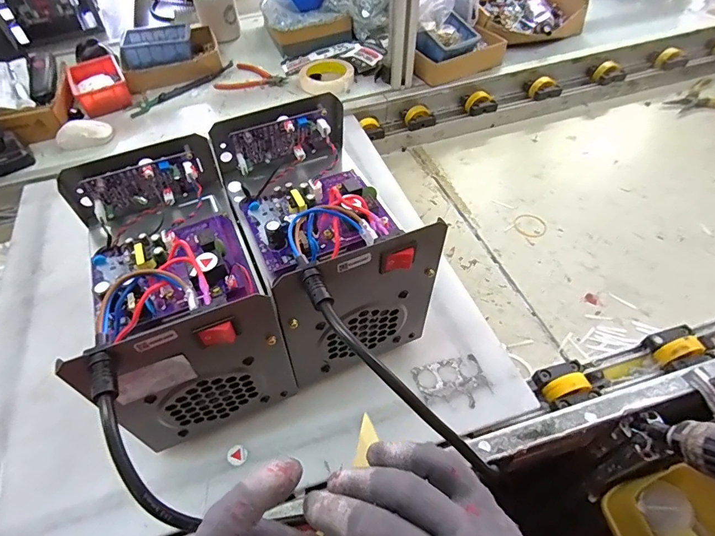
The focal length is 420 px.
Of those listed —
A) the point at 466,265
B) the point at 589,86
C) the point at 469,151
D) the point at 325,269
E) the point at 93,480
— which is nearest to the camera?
the point at 325,269

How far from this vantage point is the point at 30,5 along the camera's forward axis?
973mm

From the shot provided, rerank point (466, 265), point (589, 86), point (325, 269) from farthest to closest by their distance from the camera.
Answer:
point (589, 86)
point (466, 265)
point (325, 269)

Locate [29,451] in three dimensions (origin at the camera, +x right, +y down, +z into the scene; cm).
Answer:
(-34.1, 19.1, 41.2)

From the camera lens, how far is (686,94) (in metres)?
0.927

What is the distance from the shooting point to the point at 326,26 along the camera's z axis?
0.914 metres

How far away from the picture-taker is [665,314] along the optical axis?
60.1cm

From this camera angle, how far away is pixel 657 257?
668 mm

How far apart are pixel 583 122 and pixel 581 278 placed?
0.420 meters

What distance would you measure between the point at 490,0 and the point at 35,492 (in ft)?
4.135

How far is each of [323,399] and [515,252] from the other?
39.1cm

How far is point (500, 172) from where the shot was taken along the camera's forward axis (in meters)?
0.794

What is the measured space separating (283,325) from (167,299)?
0.356ft

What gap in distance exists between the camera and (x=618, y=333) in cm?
58.1

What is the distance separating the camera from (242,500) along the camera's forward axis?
0.204m

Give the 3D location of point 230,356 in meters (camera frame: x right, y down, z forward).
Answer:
(-0.104, 0.072, 0.336)

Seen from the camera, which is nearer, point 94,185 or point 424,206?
point 94,185

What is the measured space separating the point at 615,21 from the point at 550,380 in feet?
3.031

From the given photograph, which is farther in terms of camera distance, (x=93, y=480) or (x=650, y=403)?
(x=650, y=403)

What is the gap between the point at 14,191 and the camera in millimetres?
694

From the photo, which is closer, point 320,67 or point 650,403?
point 650,403

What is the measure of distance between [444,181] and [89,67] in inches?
30.40

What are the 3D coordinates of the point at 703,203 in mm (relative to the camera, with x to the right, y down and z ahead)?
(560, -106, 740)
